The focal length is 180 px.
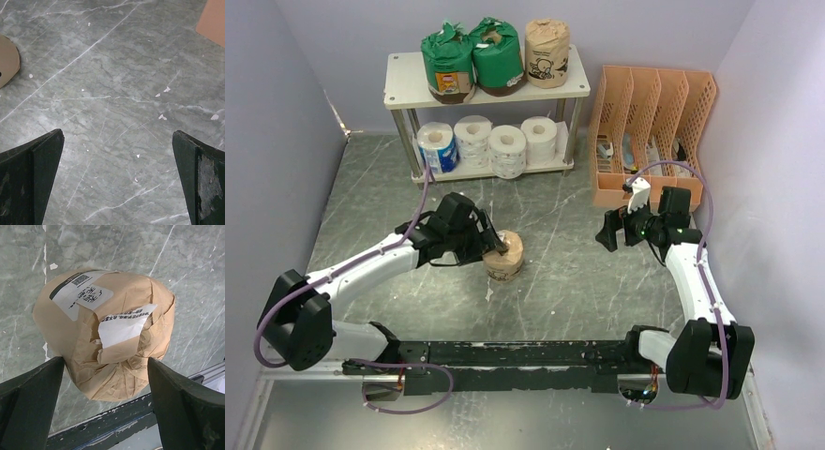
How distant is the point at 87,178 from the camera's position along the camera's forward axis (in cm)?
29.1

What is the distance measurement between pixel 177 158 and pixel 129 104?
0.155 m

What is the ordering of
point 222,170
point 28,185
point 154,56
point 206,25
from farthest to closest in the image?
point 154,56, point 206,25, point 28,185, point 222,170

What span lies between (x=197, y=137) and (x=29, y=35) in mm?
321

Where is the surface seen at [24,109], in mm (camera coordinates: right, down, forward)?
(-149, -4, 322)

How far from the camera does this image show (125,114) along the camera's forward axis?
11.07 inches

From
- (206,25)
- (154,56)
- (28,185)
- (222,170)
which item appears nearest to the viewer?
(222,170)

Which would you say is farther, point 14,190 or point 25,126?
point 25,126

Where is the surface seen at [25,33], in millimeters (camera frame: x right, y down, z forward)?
(-151, -138, 328)

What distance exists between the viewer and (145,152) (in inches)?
10.70

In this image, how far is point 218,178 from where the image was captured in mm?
78

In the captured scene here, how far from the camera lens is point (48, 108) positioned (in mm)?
311

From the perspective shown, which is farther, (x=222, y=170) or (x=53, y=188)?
(x=53, y=188)

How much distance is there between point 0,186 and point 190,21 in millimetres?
297

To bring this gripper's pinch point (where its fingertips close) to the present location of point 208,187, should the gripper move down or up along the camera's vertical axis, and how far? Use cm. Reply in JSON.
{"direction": "down", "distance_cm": 2.2}

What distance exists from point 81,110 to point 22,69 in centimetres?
13.0

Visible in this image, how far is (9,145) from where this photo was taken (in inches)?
12.84

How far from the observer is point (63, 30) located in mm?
311

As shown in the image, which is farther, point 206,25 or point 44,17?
point 44,17

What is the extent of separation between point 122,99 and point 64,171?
0.146 m

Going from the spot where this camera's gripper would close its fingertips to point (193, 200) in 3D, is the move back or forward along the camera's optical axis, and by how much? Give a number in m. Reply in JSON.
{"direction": "back", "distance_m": 0.044}

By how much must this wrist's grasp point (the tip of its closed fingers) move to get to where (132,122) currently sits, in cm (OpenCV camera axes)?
(2.3, -0.1, 12.9)

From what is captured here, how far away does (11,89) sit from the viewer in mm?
330

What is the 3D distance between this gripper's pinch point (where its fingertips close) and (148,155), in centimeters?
13.8

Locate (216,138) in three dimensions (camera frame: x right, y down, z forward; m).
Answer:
(0.147, 0.036, 0.250)

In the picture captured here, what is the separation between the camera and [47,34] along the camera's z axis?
1.042 feet
